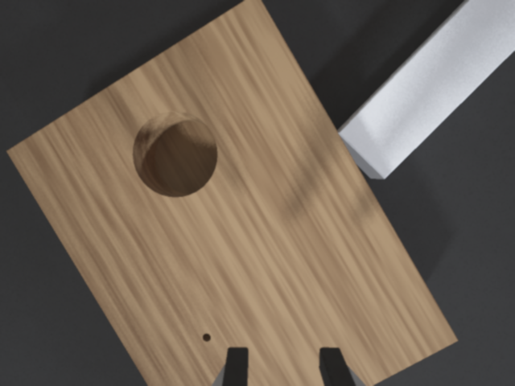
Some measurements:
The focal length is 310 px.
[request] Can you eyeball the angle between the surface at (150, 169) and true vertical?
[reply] 0 degrees
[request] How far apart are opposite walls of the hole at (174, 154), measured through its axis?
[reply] 43mm
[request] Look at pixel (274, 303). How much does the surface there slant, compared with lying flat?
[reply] 0 degrees
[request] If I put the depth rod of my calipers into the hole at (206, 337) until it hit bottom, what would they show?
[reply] 6mm
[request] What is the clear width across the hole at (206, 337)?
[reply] 4mm
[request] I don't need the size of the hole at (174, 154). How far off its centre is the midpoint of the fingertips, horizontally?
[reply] 92mm
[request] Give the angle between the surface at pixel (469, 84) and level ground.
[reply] 0 degrees
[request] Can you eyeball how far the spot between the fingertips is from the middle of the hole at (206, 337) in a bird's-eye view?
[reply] 42mm
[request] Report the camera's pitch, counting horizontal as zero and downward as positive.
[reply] 86 degrees
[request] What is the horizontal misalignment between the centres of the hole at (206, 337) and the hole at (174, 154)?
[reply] 95mm
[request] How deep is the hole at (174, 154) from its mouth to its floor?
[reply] 30mm
